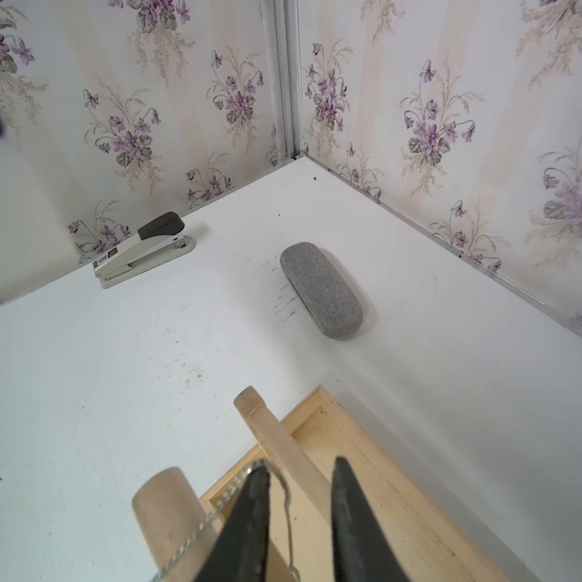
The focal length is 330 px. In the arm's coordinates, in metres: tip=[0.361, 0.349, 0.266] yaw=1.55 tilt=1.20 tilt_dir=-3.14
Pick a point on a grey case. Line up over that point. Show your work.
Grey case: at (322, 289)
Going straight down, the gripper lands at: (312, 561)
Offset right in the image ≈ 0.022 m
Offset up in the image ≈ 0.263 m
Image right, in the arm's axes = (cos(yaw), sin(yaw)) = (cos(1.55), sin(1.55)) = (0.021, 1.000)
Image up, in the arm's axes = (-sin(yaw), cos(yaw)) = (-1.000, 0.021)
Move = offset right · image right + offset up · image up = 0.022 · (0.021, 1.000) + 0.263 · (-1.000, 0.021) = (-0.263, 0.028) m
Goal = tip + move = (0.361, 0.349) + (-0.263, 0.028) = (0.098, 0.377) m
Length of the move = √((-0.263)² + 0.028²) = 0.264 m
Already lined up (within 0.02 m)? 0.264 ≥ 0.02, so no
